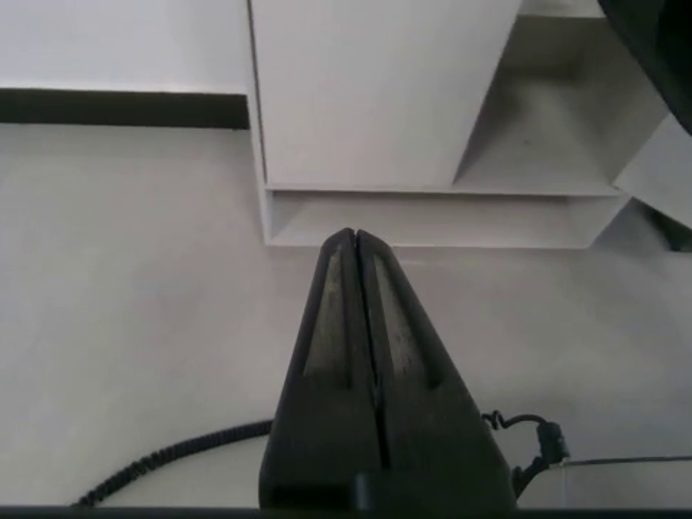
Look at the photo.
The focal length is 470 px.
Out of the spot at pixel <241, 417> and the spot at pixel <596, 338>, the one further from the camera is the spot at pixel <596, 338>.
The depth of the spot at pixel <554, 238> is 55.1 cm.
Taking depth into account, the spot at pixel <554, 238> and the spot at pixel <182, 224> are 42.3 cm apart.
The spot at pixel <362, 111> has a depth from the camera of 38.5 cm.
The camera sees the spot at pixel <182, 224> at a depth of 52.0 cm.
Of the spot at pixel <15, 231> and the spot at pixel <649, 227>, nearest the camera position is the spot at pixel <15, 231>.
